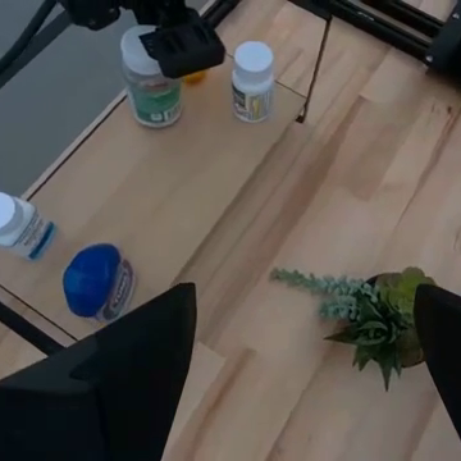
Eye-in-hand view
Of the white-capped bottle located at column 5, row 217 and the white cap located at column 252, row 53, the shallower in depth is the white-capped bottle.
The width of the white cap located at column 252, row 53 is 4.2 cm.
